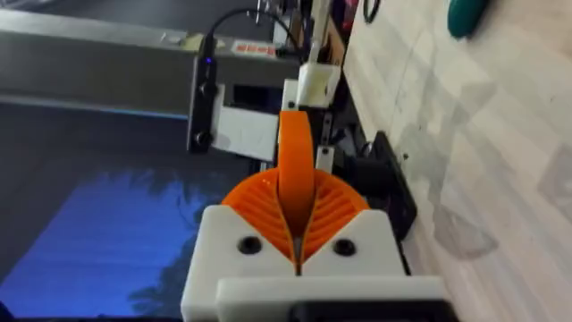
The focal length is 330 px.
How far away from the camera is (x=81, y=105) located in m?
3.170

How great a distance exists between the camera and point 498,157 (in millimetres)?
294

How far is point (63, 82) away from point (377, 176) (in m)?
3.455

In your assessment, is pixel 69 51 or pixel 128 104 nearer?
pixel 69 51

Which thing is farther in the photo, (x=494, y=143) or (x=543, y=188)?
(x=494, y=143)

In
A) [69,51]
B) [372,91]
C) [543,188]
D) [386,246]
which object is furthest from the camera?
[69,51]

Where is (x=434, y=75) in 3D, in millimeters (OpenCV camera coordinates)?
(187, -104, 422)

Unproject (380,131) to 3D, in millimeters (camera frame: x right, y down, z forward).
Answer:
(159, -43, 574)

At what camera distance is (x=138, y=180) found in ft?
8.775

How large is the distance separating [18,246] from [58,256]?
0.281m

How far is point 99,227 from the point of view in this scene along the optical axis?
235.1cm

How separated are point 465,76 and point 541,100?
112 mm

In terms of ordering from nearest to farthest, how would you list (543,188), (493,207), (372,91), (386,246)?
(386,246)
(543,188)
(493,207)
(372,91)

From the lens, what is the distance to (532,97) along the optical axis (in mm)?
263

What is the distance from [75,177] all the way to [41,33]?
122.0 centimetres

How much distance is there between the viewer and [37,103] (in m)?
3.122

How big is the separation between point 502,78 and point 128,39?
9.975 feet

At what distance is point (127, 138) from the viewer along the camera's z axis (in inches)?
117.22

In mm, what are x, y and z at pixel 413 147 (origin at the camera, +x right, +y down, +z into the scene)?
(174, -13, 460)

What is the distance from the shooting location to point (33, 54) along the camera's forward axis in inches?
110.69

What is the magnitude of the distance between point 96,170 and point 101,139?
372 mm

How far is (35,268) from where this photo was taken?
6.890 ft

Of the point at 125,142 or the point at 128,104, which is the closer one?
the point at 125,142
